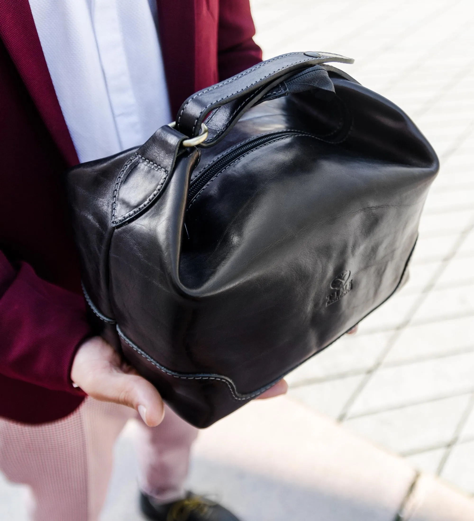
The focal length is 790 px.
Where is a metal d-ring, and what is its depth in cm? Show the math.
Position in the image: (197, 137)
Edges: (168, 125), (207, 137)
Size in pixels = √((207 − 168)² + (137 − 125)²) = 41 px
True size ≈ 2.7 cm
Depth = focal length × true size / size in pixels = 790 × 2.7 / 41 = 52.0 cm
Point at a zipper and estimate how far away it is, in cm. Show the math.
Position in the image: (232, 157)
Edges: (188, 193), (307, 132)
Size in pixels = √((307 − 188)² + (193 − 132)²) = 134 px
True size ≈ 9.8 cm
Depth = focal length × true size / size in pixels = 790 × 9.8 / 134 = 57.8 cm
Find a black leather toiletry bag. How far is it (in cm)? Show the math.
Position in the image: (250, 229)
Edges: (116, 346), (393, 104)
Size in pixels = √((393 − 116)² + (346 − 104)²) = 368 px
True size ≈ 26.6 cm
Depth = focal length × true size / size in pixels = 790 × 26.6 / 368 = 57.1 cm
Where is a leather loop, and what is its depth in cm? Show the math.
Position in the image: (243, 92)
Edges: (176, 128), (337, 54)
Size in pixels = √((337 − 176)² + (128 − 54)²) = 177 px
True size ≈ 12.0 cm
Depth = focal length × true size / size in pixels = 790 × 12.0 / 177 = 53.6 cm
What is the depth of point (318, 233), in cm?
57.8
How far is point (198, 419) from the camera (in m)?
0.596
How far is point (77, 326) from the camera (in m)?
0.607
